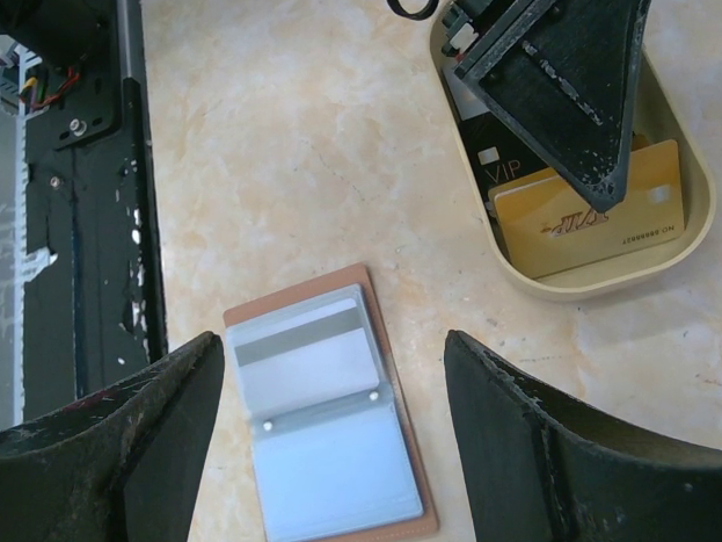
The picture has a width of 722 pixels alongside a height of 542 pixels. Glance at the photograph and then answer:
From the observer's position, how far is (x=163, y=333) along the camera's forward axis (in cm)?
36.6

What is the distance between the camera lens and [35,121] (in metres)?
0.435

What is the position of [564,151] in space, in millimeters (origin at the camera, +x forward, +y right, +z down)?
(203, 82, -48)

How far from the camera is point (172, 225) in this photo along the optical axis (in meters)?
0.374

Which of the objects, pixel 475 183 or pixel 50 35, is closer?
pixel 475 183

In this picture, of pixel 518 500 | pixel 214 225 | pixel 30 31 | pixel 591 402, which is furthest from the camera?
pixel 30 31

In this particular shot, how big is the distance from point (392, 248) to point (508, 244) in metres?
0.071

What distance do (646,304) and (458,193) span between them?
12.0 centimetres

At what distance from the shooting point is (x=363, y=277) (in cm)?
31.3

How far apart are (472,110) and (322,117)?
0.105 m

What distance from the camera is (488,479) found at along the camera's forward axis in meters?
0.107

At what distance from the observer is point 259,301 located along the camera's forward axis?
333mm

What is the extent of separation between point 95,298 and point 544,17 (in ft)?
1.157

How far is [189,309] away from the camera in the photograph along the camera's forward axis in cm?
35.3

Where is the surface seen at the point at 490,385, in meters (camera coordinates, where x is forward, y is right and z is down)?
(0.105, 0.027, 0.024)

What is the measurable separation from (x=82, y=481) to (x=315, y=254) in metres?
0.267

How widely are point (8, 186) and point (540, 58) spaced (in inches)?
17.73

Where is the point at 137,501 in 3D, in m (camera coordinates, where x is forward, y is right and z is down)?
(0.085, -0.039, 0.040)

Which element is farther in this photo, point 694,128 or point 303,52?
point 303,52

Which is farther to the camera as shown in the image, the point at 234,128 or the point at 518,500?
the point at 234,128

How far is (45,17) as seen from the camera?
0.389 metres

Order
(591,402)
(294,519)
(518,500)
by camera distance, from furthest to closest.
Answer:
1. (294,519)
2. (591,402)
3. (518,500)

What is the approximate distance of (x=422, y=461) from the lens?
28.3 cm
